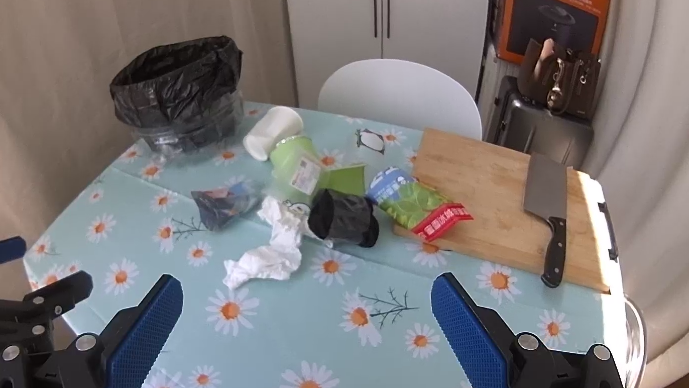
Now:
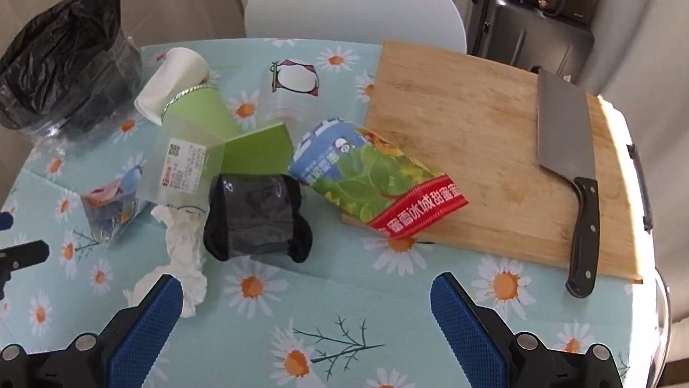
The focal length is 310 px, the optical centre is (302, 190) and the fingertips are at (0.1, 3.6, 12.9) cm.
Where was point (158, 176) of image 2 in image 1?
[288, 178]
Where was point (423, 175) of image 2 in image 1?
[448, 200]
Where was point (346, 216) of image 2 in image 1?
[398, 227]
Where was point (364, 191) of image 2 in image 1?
[412, 207]
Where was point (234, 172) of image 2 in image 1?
[334, 188]
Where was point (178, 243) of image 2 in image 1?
[284, 230]
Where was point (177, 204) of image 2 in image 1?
[294, 201]
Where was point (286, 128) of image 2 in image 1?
[364, 170]
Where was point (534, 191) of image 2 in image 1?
[519, 224]
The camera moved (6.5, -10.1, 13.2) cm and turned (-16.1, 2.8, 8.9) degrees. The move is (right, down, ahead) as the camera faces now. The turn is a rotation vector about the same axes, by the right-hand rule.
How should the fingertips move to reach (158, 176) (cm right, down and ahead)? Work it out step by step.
Match in image 1: (288, 178)
Lens distortion: too large to triangulate
Depth by eye ~ 21.1 cm
Right of the camera ~ -10.6 cm
Down from the camera ~ -1.1 cm
From the fingertips = (right, down, depth) - fingertips = (-10.6, -1.1, 21.1) - (0.1, 3.6, 12.9) = (-10.7, -4.7, 8.2) cm
Between the fingers? no
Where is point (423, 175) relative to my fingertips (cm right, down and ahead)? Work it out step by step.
Match in image 1: (448, 200)
Lens distortion: small
Corrected for the turn = (448, 200) rotated by (16.1, -2.8, -8.9) degrees = (428, 90)
Disparity in y = 90 - 175 = -85 px
Pixels from centre = 90 - 190 = -100 px
Depth = (focal length * move down - pixels from centre * move ahead) / disparity = (310 * (-10.1) - (-100) * 13.2) / (-85) = (-3131 - (-1320)) / (-85) = -1811 / (-85) = 21.3 cm
Right of the camera ~ 8.8 cm
Down from the camera ~ -1.1 cm
From the fingertips = (right, down, depth) - fingertips = (8.8, -1.1, 21.3) - (0.1, 3.6, 12.9) = (8.7, -4.7, 8.4) cm
Between the fingers? no
